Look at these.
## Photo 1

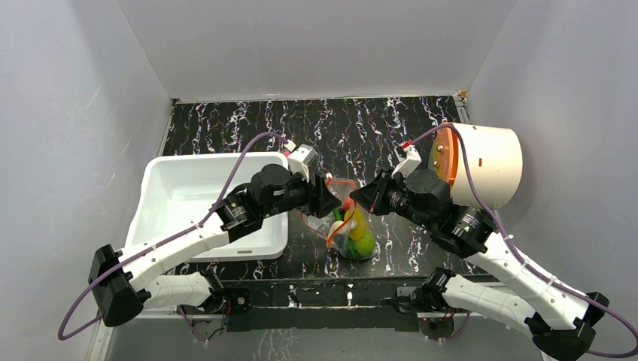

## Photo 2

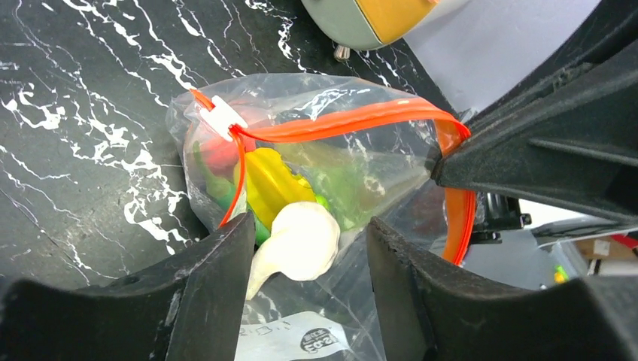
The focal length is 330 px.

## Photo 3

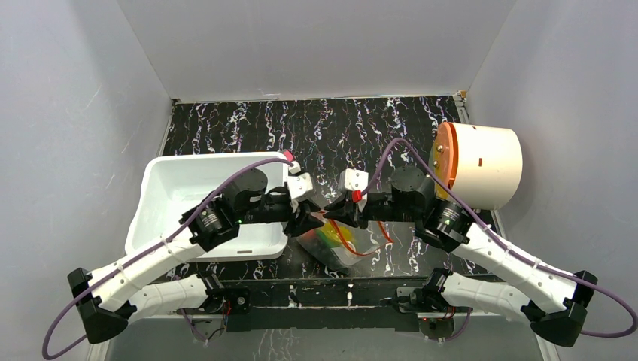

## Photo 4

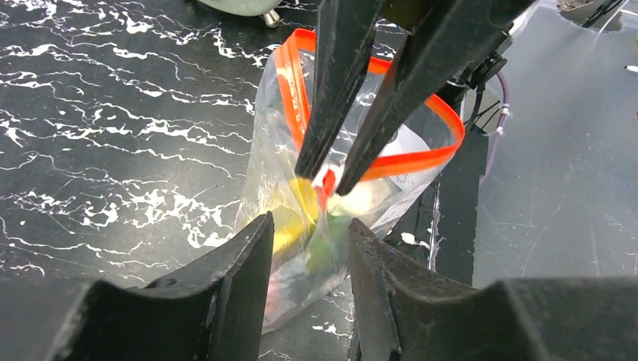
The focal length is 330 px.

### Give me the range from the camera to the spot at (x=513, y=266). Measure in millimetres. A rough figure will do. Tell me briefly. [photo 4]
Close to 405 mm.

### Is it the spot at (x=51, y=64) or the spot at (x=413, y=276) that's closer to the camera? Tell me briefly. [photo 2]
The spot at (x=413, y=276), by the look of it.

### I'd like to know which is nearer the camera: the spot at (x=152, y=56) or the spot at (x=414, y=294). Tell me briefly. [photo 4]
Closer: the spot at (x=414, y=294)

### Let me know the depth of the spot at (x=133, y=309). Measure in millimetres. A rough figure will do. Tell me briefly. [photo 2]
Close to 54 mm.

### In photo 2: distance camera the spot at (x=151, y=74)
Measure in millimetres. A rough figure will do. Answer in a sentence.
Its depth is about 346 mm.

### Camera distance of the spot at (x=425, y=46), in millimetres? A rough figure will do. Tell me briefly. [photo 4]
91 mm, roughly.

